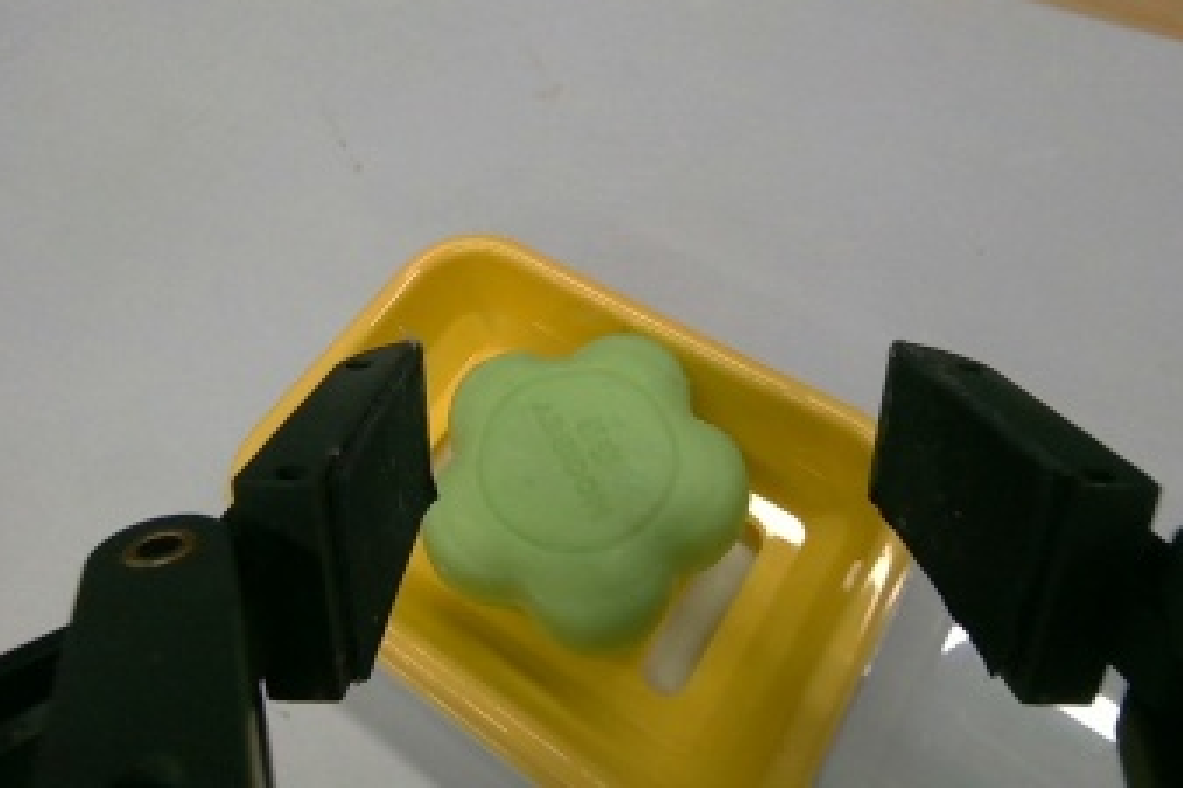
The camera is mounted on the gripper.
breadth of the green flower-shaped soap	6.0 cm
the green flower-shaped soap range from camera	14.4 cm
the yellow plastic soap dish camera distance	15.7 cm
